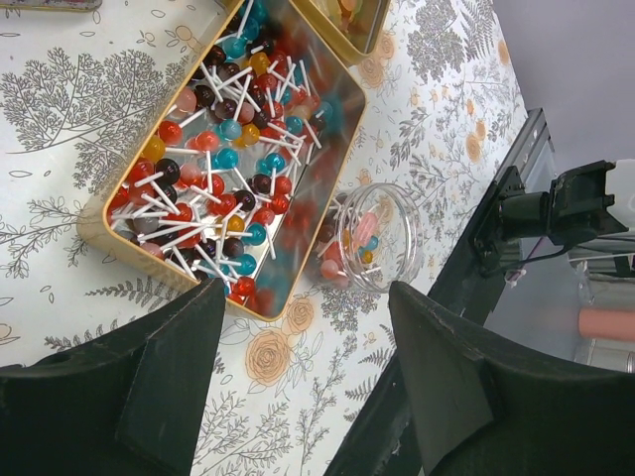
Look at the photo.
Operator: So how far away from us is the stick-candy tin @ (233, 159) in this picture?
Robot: 0.257 m.
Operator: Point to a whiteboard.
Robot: I don't see any whiteboard in this image.
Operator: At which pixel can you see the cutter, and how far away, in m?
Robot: This photo doesn't show any cutter.
